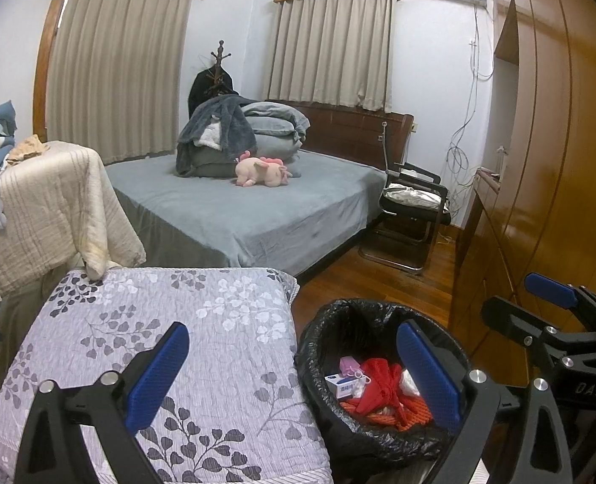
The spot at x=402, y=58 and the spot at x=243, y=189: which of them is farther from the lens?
the spot at x=402, y=58

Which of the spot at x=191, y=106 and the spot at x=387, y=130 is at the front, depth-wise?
the spot at x=387, y=130

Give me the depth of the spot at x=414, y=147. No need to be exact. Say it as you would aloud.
seven feet

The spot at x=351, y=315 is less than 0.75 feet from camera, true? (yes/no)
no

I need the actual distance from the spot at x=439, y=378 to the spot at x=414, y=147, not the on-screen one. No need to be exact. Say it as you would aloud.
eight feet

